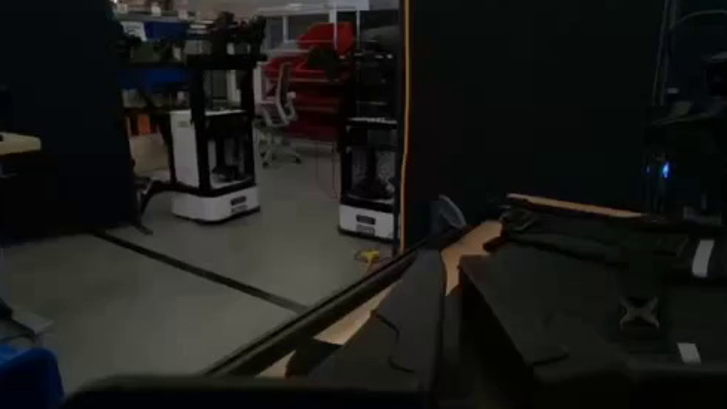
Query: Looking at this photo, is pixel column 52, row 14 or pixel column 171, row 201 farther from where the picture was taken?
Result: pixel column 171, row 201
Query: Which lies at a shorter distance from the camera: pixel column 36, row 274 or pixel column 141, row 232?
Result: pixel column 36, row 274
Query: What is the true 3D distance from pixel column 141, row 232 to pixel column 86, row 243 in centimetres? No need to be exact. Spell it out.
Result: thirty-five centimetres
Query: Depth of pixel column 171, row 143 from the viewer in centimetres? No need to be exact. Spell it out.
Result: three hundred seventy-nine centimetres
